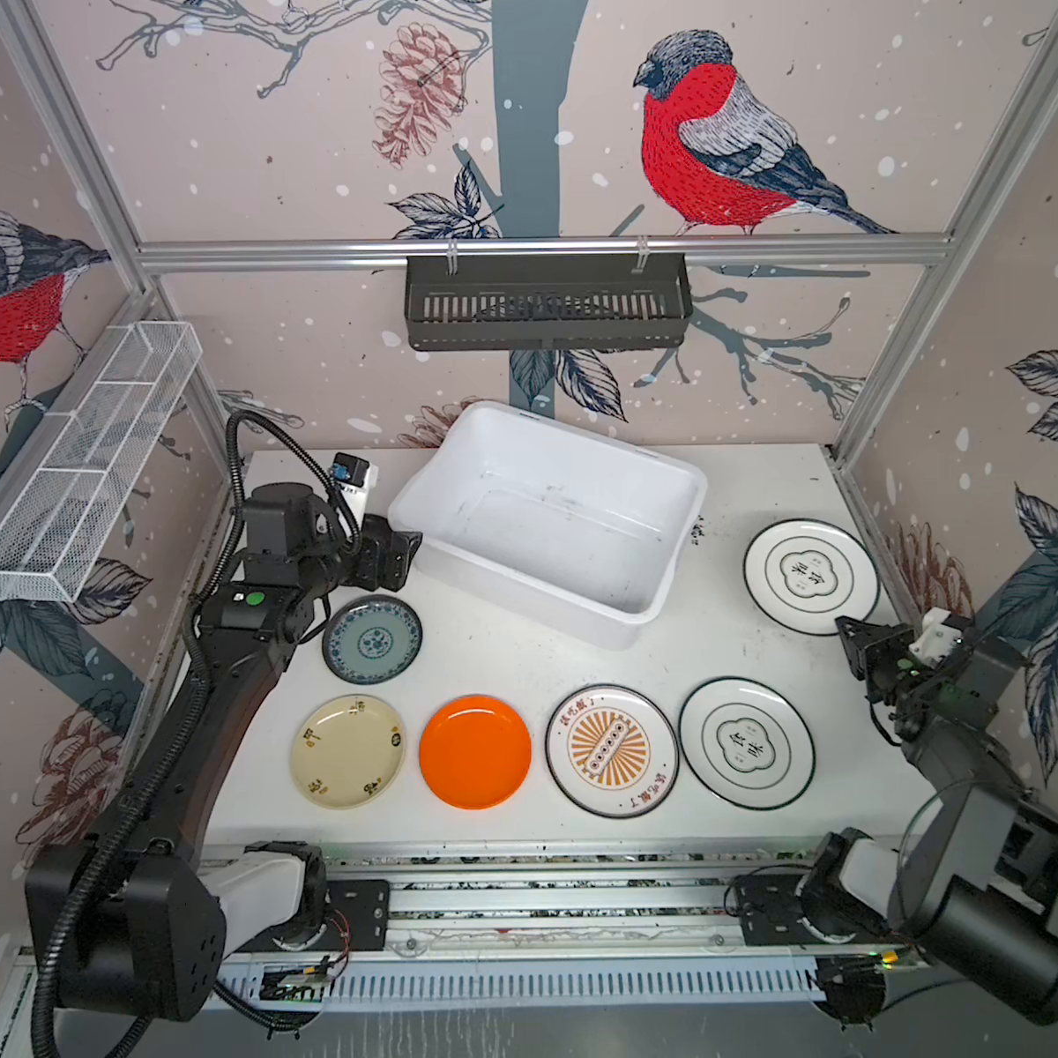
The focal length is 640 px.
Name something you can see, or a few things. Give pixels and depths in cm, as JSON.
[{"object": "white plate orange sunburst", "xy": [610, 749], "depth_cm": 86.8}, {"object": "green blue floral plate", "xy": [371, 639], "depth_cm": 98.5}, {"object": "white plastic bin", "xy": [573, 526], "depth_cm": 112.8}, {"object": "cream yellow plate", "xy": [349, 746], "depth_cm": 87.6}, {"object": "white wire mesh shelf", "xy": [107, 415], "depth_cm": 85.4}, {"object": "black hanging wire basket", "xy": [519, 302], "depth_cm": 107.1}]
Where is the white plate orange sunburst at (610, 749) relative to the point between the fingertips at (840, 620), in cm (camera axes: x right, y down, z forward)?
-31.6, 17.4, -0.8
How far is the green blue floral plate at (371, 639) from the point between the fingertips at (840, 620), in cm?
67.5
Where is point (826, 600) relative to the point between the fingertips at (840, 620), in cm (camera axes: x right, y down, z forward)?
-1.0, -2.4, 1.8
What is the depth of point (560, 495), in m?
1.164
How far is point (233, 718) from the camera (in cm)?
49.2
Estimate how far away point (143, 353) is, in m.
0.938
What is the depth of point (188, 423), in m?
1.152
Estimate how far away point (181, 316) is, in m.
1.040
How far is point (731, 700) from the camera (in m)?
0.906
